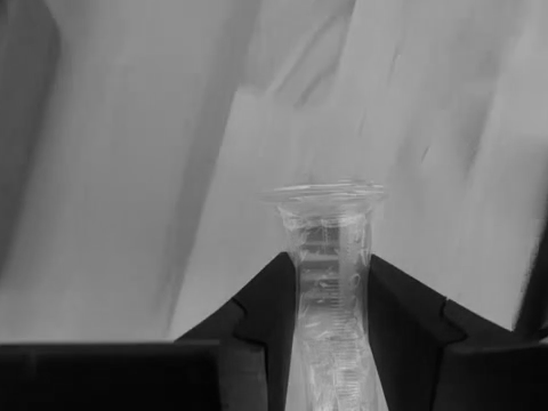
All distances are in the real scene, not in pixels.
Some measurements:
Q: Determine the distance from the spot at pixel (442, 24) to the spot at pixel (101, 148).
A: 19 cm
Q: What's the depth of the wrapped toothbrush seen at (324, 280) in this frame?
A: 10 cm
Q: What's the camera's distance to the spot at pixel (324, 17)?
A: 19 cm
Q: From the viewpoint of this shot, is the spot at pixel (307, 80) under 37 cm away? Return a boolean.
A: true
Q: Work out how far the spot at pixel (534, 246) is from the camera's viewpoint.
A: 21 cm
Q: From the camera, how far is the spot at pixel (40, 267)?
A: 18 cm
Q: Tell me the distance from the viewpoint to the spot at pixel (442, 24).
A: 20 cm
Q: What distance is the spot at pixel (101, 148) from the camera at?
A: 18 cm
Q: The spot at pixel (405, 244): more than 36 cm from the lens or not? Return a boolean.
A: false
